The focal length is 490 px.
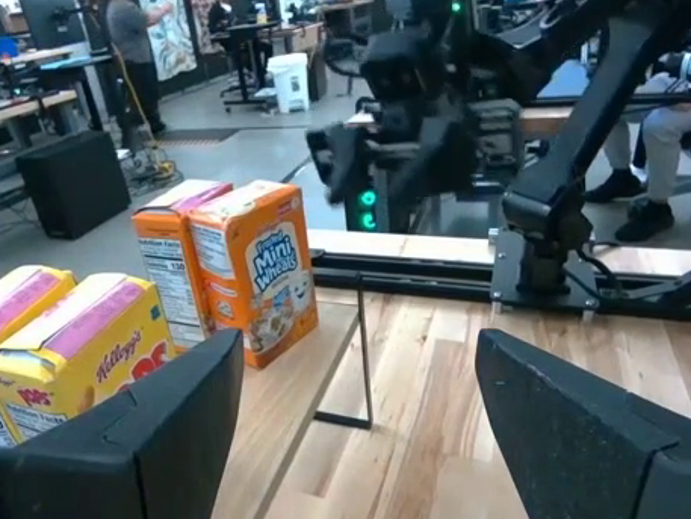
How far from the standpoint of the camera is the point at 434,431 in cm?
48.5

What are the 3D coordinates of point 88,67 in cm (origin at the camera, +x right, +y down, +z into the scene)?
(-225.4, -168.3, 418.2)

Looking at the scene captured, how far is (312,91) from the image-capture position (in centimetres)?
577.8

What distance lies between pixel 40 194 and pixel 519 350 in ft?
12.04

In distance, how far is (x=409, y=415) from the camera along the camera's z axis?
505mm

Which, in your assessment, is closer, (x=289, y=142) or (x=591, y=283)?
(x=591, y=283)

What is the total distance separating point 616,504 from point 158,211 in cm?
31.5

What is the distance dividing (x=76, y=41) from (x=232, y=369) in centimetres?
511.8

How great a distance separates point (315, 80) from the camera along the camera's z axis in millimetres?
5765

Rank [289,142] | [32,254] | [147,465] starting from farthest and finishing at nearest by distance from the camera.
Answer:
[289,142], [32,254], [147,465]

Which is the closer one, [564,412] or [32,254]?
[564,412]

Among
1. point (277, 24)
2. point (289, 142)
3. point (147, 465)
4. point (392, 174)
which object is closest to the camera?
point (147, 465)

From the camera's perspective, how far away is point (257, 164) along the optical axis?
4.17m

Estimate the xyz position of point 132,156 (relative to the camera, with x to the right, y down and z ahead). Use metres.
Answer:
(-1.862, -0.896, 4.187)

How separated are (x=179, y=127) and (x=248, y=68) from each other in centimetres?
117.3

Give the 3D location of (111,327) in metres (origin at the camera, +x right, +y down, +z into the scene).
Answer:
(-0.108, 0.031, 0.219)

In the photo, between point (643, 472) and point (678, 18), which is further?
point (678, 18)

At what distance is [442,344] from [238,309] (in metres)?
0.34

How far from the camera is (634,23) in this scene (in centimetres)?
55.9

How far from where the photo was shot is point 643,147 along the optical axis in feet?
7.46

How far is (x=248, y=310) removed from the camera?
1.101 feet

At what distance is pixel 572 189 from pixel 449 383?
25.6 centimetres

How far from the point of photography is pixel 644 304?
23.93 inches
